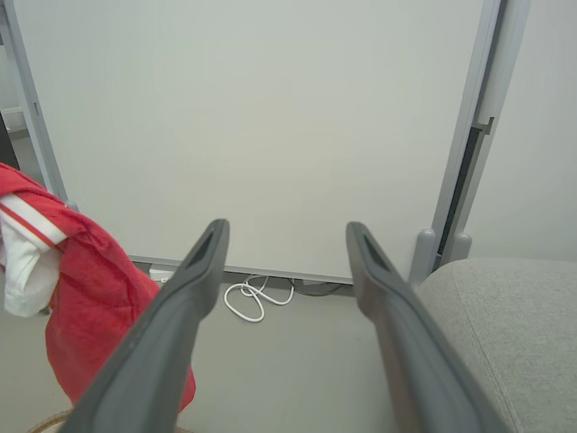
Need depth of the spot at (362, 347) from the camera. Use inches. 27.2
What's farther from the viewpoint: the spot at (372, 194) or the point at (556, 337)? spot at (372, 194)
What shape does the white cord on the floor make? It lies in loose, curving loops.
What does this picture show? It shows a gripper's two grey fingers in front of a large white panel, with red and white fabric on the left and a grey upholstered object on the right.
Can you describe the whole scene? Two grey gripper fingers reach into an indoor space with a grey floor and tall white panels in metal frames. A red cloth item with white parts hangs or rests at the left, and a rounded, light grey fabric-covered object sits at the right. A white cord lies on the floor near the bottom of the panel.
